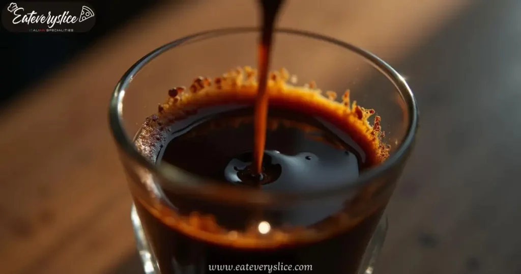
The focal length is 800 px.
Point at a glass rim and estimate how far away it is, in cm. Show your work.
Position in the image: (252, 193)
Endpoints: (112, 131), (416, 125)
Apparent size = √((416 - 112)² + (131 - 125)²) = 304 px
Real size ≈ 5.8 cm
Depth = focal length · real size / apparent size = 800 · 5.8 / 304 = 15.3 cm
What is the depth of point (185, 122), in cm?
19.6
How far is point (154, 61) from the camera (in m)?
0.18
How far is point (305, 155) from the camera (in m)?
0.18
